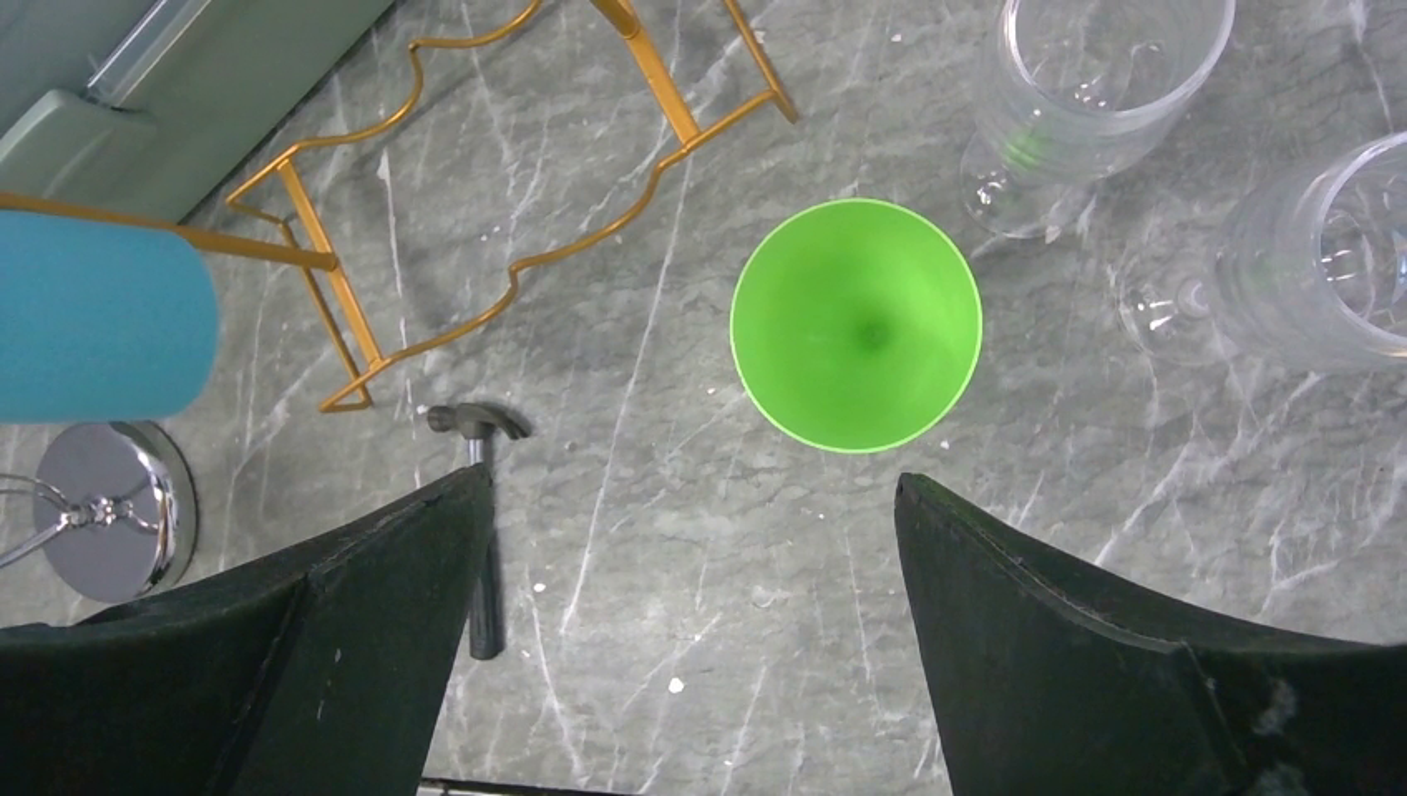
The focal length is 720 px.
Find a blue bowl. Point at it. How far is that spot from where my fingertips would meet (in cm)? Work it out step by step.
Where the fingertips would meet: at (688, 485), depth ≈ 14.9 cm
Blue bowl: at (102, 317), depth ≈ 26.0 cm
Forward = object depth - fingertip depth = 26.0 - 14.9 = 11.1 cm
Right of the fingertips ≈ -21.9 cm
Down from the fingertips ≈ -4.7 cm
Straight-line distance = sqrt(forward^2 + right^2 + down^2) = sqrt(11.1^2 + (-21.9)^2 + (-4.7)^2) = 25.0 cm
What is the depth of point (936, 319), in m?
0.280
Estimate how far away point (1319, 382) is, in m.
0.343
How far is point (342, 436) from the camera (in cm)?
50.1
